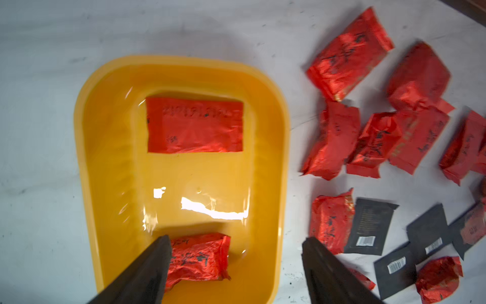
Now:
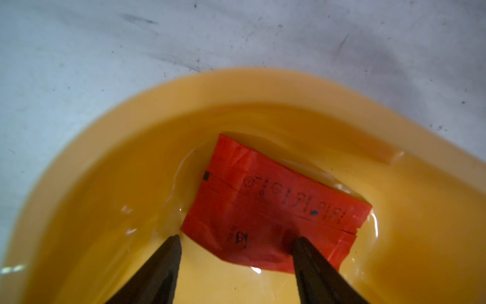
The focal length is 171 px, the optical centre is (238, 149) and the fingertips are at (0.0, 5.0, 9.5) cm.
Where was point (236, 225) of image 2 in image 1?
[168, 134]
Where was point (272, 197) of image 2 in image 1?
[182, 116]
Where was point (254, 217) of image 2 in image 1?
[176, 127]
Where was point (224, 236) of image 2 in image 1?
[165, 142]
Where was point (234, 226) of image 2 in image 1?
[167, 135]
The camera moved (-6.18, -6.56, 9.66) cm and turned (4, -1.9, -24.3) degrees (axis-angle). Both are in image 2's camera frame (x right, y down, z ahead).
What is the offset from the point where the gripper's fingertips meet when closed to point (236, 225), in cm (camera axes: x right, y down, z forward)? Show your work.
In image 1: (168, 134)
Lens distortion: small
With the camera's turn undone = (168, 134) rotated by (-4, 1.9, 24.3) degrees = (185, 120)
Disparity in y = 120 - 225 = -105 px
Pixels from centre = 120 - 149 = -29 px
Depth = (focal length × move down - pixels from centre × move ahead) / disparity = (171 × (-6.56) - (-29) × 9.66) / (-105) = (-1121.76 - (-280.14)) / (-105) = -841.62 / (-105) = 8.0 cm
Right of the camera ≈ -0.1 cm
Down from the camera ≈ 3.3 cm
From the fingertips = (right, down, depth) - fingertips = (-0.1, 3.3, 8.0) - (0.0, 5.0, 9.5) = (-0.1, -1.7, -1.5) cm
Would closing now pinch that exact spot? no
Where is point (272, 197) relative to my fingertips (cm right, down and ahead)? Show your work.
In image 1: (182, 116)
Lens distortion: small
With the camera's turn undone = (182, 116) rotated by (-4, 1.9, 24.3) degrees = (204, 110)
Disparity in y = 110 - 197 = -87 px
Pixels from centre = 110 - 149 = -39 px
Depth = (focal length × move down - pixels from centre × move ahead) / disparity = (171 × (-6.56) - (-39) × 9.66) / (-87) = (-1121.76 - (-376.74)) / (-87) = -745.02 / (-87) = 8.6 cm
Right of the camera ≈ 1.7 cm
Down from the camera ≈ 2.2 cm
From the fingertips = (right, down, depth) - fingertips = (1.7, 2.2, 8.6) - (0.0, 5.0, 9.5) = (1.7, -2.8, -0.9) cm
Would closing now pinch that exact spot? no
